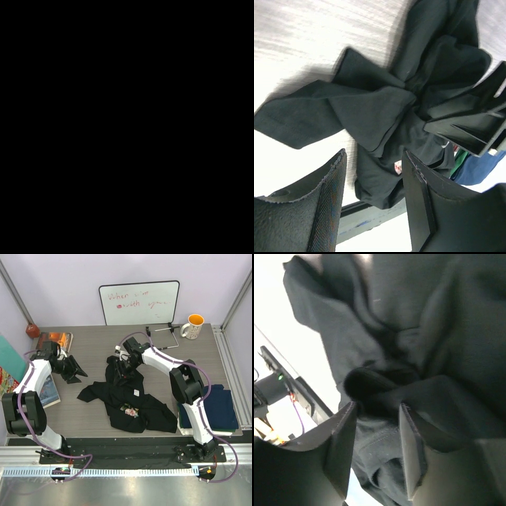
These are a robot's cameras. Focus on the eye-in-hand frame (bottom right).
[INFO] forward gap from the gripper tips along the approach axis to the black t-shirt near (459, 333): 0.009 meters
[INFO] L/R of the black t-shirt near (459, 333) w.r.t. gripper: Right
